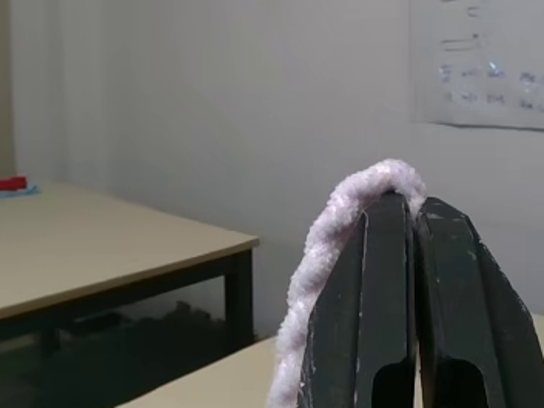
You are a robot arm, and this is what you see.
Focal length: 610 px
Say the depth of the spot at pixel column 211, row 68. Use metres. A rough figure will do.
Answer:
The distance from the camera to the spot at pixel column 211, row 68 is 1.92 m.
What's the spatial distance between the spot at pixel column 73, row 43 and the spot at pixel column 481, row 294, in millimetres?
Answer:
The estimated distance from the spot at pixel column 481, row 294 to the spot at pixel column 73, row 43 is 2444 mm.
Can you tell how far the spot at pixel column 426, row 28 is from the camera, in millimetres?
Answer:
The z-distance from the camera to the spot at pixel column 426, row 28 is 1362 mm.
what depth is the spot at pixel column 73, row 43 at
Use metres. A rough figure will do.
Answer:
From the lens, the spot at pixel column 73, row 43 is about 2.33 m away.
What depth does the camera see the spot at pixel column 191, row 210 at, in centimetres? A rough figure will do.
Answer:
The spot at pixel column 191, row 210 is at a depth of 214 cm.
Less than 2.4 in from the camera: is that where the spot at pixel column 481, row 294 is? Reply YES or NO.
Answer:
NO
